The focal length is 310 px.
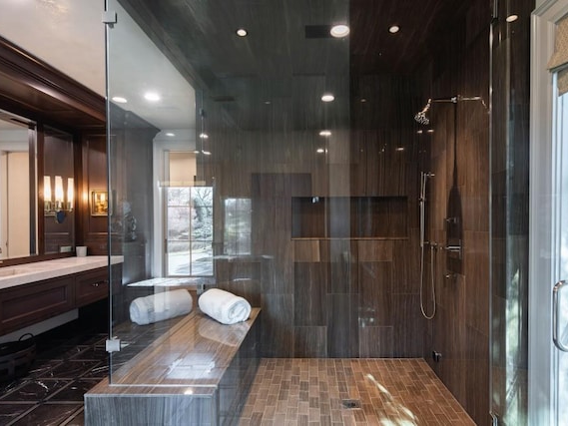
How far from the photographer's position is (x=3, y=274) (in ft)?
8.94

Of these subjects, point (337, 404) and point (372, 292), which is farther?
point (372, 292)

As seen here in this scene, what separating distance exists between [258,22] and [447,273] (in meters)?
2.39

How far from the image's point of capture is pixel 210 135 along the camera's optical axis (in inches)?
115

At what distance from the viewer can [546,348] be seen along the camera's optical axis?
1402 mm

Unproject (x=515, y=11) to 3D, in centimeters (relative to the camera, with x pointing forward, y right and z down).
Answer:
(160, 121, -105)

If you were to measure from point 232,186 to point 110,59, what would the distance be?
4.44 feet

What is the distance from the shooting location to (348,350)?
297 cm

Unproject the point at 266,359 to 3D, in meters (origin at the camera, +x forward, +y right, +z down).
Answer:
(2.94, -0.16, 1.37)

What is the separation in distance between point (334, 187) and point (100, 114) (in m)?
2.58

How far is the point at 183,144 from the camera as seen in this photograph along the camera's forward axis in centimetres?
279

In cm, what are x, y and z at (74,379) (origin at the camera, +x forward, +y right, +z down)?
(257, -169, 134)

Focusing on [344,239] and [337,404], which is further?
[344,239]

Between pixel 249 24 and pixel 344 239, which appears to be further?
pixel 344 239

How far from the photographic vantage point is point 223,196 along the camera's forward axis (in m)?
2.98

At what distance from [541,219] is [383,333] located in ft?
6.33

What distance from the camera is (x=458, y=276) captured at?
90.0 inches

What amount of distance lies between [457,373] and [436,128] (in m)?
1.94

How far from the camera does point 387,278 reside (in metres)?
2.99

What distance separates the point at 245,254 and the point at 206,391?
1437 millimetres

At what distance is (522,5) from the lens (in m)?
1.54
